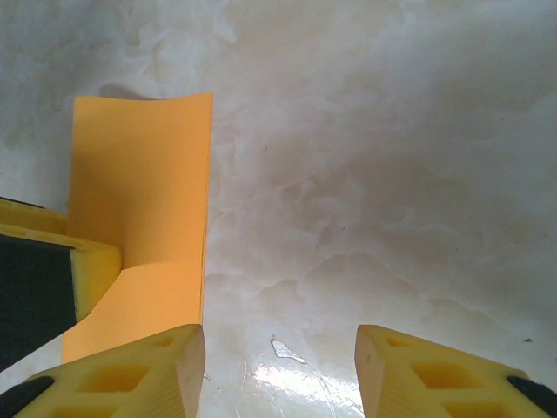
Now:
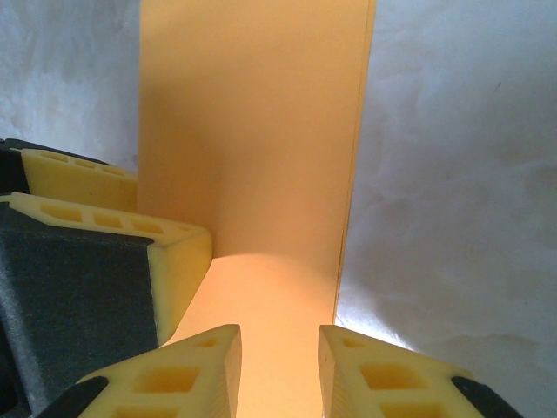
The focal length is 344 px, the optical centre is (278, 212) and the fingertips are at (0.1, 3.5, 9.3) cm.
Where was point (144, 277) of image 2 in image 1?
[67, 271]
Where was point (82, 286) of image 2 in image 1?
[24, 274]
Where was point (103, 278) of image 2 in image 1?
[38, 269]
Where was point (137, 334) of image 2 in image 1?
[61, 312]
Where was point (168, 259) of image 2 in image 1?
[85, 260]
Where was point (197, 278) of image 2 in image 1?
[109, 280]
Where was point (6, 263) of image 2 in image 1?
out of view
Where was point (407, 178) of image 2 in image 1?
[233, 199]
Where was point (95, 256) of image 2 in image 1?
[34, 254]
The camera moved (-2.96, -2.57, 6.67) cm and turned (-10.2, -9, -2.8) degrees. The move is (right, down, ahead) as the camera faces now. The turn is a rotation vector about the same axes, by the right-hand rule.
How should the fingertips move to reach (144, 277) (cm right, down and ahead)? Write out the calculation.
Same point in image 1: (67, 271)
Lens distortion: small
With the camera's turn undone = (67, 271) rotated by (10.2, 9, 2.8) degrees = (136, 199)
Parallax in y = 199 - 277 = -78 px
Pixels from centre = 199 - 212 = -13 px
Depth = (focal length · move down - pixels from centre · move ahead) / parallax = (344 · (-2.57) - (-13) · 6.67) / (-78) = (-884.08 - (-86.71)) / (-78) = -797.37 / (-78) = 10.2 cm
Right of the camera = (x - centre x) · depth / focal length = (144 - 278) · 10.2 / 344 = -4.0 cm
Down from the camera = (y - centre y) · depth / focal length = (277 - 212) · 10.2 / 344 = 1.9 cm
Offset = (right, down, depth) - fingertips = (-4.0, 1.9, 10.2) - (0.1, 3.5, 9.3) = (-4.1, -1.6, 0.9) cm
Between the fingers? maybe
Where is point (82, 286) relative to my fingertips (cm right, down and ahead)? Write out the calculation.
Same point in image 1: (24, 274)
Lens distortion: small
With the camera's turn undone = (24, 274) rotated by (10.2, 9, 2.8) degrees = (101, 199)
Parallax in y = 199 - 286 = -87 px
Pixels from centre = 199 - 212 = -13 px
Depth = (focal length · move down - pixels from centre · move ahead) / parallax = (344 · (-2.57) - (-13) · 6.67) / (-87) = (-884.08 - (-86.71)) / (-87) = -797.37 / (-87) = 9.2 cm
Right of the camera = (x - centre x) · depth / focal length = (82 - 278) · 9.2 / 344 = -5.2 cm
Down from the camera = (y - centre y) · depth / focal length = (286 - 212) · 9.2 / 344 = 2.0 cm
Offset = (right, down, depth) - fingertips = (-5.2, 2.0, 9.2) - (0.1, 3.5, 9.3) = (-5.3, -1.5, -0.1) cm
Between the fingers? no
